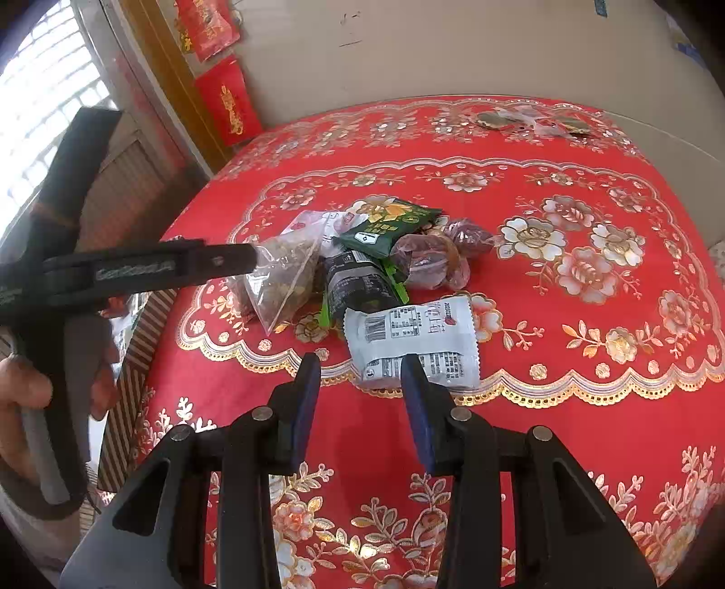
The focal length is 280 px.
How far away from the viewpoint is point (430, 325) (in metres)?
0.169

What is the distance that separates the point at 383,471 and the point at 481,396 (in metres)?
0.074

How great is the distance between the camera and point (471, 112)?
1.253 ft

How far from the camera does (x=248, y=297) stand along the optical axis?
22.1cm

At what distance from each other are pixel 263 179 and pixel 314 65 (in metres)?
0.350

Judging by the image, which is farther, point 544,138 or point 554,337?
point 544,138

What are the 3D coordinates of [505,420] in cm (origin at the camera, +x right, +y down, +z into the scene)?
(8.6, 7.3, 13.6)

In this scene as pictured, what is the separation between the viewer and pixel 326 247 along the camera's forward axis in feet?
0.721

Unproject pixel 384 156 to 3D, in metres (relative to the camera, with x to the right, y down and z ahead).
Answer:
(0.033, -0.188, 0.342)

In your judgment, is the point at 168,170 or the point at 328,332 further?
the point at 168,170

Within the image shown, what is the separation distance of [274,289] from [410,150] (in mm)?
275

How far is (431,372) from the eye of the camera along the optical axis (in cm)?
15.2

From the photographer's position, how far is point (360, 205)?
29.0 cm

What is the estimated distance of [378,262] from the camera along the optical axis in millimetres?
207

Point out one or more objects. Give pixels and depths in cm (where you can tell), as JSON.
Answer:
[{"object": "dark green foil packet", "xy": [390, 227], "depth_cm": 22.4}, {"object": "red floral tablecloth", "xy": [589, 431]}, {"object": "white printed sachet", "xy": [413, 335], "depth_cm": 16.7}, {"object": "black packet", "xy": [358, 286], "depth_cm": 18.3}]

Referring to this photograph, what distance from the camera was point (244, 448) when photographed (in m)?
0.059

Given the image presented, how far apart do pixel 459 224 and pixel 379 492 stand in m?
0.179

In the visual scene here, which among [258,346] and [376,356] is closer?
[376,356]
